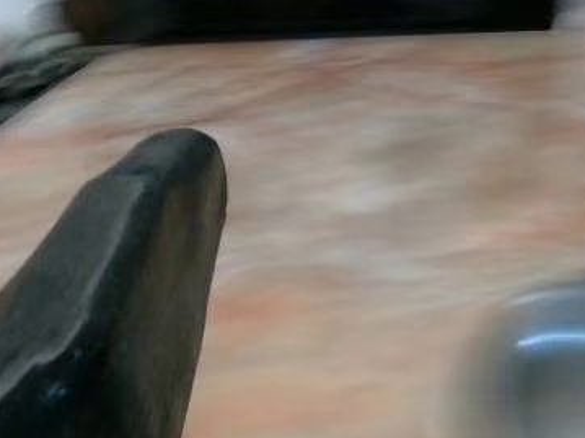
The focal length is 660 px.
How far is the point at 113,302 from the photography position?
6.2cm

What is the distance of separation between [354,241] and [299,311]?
7.9 cm

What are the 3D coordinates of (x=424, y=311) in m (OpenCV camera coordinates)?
(0.068, 0.047, 0.335)

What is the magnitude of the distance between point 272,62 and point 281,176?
0.441 meters

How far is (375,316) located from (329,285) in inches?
1.61

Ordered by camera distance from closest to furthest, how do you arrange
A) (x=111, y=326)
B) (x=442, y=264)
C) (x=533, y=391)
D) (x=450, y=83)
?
1. (x=111, y=326)
2. (x=533, y=391)
3. (x=442, y=264)
4. (x=450, y=83)

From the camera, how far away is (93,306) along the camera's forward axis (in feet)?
0.201

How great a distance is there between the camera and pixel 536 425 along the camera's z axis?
244 mm

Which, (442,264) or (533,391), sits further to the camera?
(442,264)

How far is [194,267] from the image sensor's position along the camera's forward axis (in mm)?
86

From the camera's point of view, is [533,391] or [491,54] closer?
[533,391]

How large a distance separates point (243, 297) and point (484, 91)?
491mm

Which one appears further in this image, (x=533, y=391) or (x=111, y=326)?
(x=533, y=391)

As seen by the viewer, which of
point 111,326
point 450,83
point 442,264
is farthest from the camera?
point 450,83

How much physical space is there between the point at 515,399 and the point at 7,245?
1.163 feet

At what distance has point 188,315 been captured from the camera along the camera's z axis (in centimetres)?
8.1

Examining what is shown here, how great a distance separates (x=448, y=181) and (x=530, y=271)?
0.136m

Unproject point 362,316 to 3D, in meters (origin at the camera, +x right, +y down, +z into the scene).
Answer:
(0.037, 0.050, 0.342)

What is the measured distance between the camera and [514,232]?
0.399 meters

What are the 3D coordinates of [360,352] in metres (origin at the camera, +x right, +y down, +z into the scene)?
(0.033, 0.063, 0.313)

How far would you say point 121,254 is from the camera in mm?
66

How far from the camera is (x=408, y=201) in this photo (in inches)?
18.03

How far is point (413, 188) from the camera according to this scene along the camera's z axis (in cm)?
47.6
